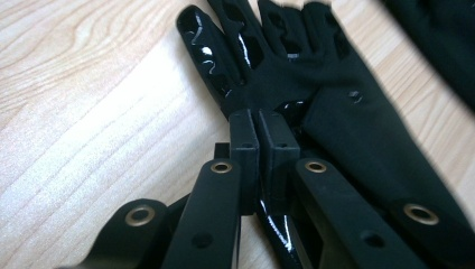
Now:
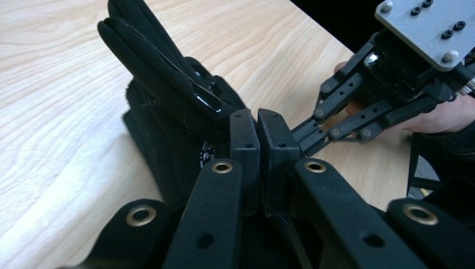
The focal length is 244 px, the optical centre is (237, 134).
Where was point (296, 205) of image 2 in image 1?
on the gripper
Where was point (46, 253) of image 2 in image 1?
[139, 127]
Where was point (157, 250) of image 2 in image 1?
on the gripper
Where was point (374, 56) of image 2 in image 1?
out of view
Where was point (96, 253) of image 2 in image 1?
on the gripper
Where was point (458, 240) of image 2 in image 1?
on the gripper
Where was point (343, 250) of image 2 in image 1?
on the gripper
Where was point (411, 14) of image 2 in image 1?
out of view
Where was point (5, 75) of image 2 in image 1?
out of view
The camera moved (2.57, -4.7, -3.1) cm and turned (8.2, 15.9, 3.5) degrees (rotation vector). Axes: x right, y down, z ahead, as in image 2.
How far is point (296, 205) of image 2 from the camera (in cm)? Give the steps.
Same point in image 1: it moves with the camera, so can't triangulate
Depth: about 7.8 cm
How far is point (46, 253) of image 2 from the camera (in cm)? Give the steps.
Same point in image 1: (139, 127)
Lens distortion: small
With the camera's turn undone = (139, 127) rotated by (-8.2, -15.9, -3.5) degrees = (47, 174)
Shift in y = 174 - 253 = -79 px
Pixels from centre = 174 - 134 = 40 px
Depth = (focal length * move down - pixels from centre * move ahead) / shift = (244 * (-4.7) - 40 * (-3.1)) / (-79) = (-1146.8 - (-124)) / (-79) = -1022.8 / (-79) = 12.9 cm
